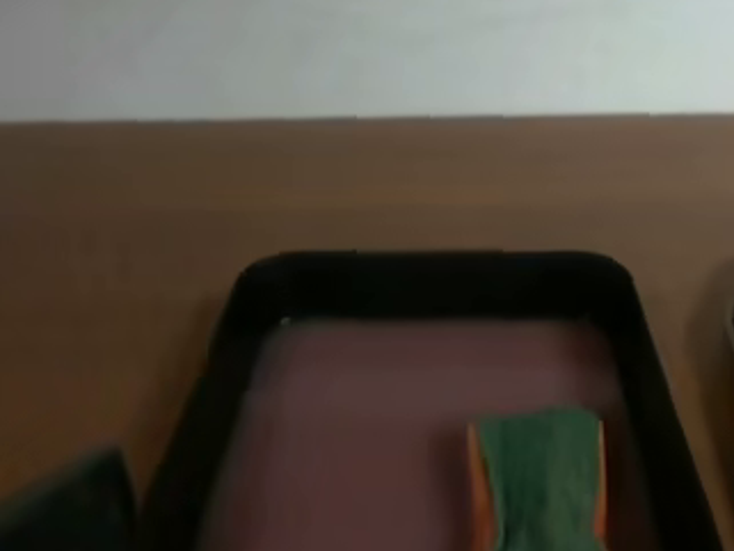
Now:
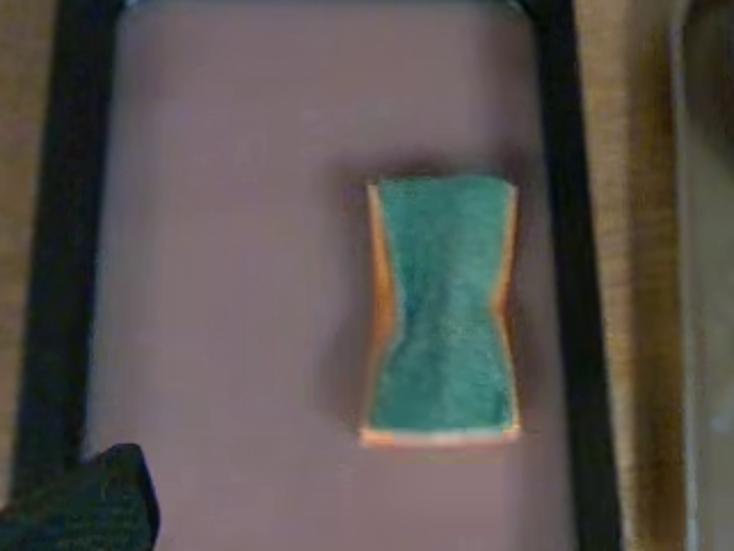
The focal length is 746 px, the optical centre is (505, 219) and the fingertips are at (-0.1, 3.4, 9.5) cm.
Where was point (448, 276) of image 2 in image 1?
[545, 486]
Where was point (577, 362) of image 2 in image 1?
out of view
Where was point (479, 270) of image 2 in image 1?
[575, 482]
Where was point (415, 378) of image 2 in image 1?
out of view
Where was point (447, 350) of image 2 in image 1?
[549, 548]
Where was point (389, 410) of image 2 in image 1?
out of view
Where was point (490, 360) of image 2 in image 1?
out of view
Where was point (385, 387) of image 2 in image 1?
out of view
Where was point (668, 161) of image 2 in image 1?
out of view
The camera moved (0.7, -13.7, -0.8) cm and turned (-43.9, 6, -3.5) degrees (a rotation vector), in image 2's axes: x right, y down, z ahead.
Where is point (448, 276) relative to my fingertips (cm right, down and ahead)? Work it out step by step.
Match in image 1: (545, 486)
Lens distortion: small
Without the rotation = (545, 486) rotated by (43.9, -6, 3.5) degrees = (465, -117)
Shift in y = -117 - 276 = -393 px
Pixels from centre = -117 - 219 = -336 px
Depth = (focal length * move down - pixels from centre * move ahead) / shift = (746 * (-13.7) - (-336) * (-0.8)) / (-393) = (-10220.2 - 268.8) / (-393) = -10489 / (-393) = 26.7 cm
Right of the camera = (x - centre x) * depth / focal length = (448 - 505) * 26.7 / 746 = -2.0 cm
Down from the camera = (y - centre y) * depth / focal length = (276 - 219) * 26.7 / 746 = 2.0 cm
From the fingertips = (right, down, depth) - fingertips = (-2.0, 2.0, 26.7) - (-0.1, 3.4, 9.5) = (-1.9, -1.4, 17.2) cm
Between the fingers? no
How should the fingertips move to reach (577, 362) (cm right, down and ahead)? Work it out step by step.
Match in image 1: out of view, so can't triangulate
Depth ≈ 28.4 cm
Right of the camera = (x - centre x) * depth / focal length = (577 - 505) * 28.4 / 746 = 2.7 cm
Down from the camera = (y - centre y) * depth / focal length = (362 - 219) * 28.4 / 746 = 5.4 cm
From the fingertips = (right, down, depth) - fingertips = (2.7, 5.4, 28.4) - (-0.1, 3.4, 9.5) = (2.8, 2.0, 18.9) cm
Between the fingers? no
